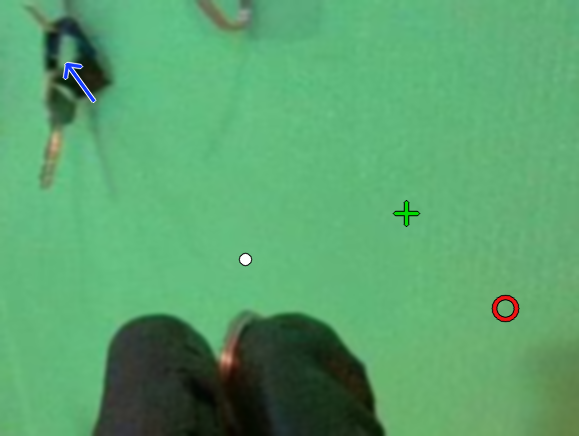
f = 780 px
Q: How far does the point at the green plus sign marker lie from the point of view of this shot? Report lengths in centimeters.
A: 19.1 cm
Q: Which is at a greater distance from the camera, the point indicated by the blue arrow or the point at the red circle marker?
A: The point indicated by the blue arrow
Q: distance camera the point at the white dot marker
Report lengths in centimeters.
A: 23.8 cm
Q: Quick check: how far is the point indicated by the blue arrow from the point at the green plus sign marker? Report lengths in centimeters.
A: 13.4 cm
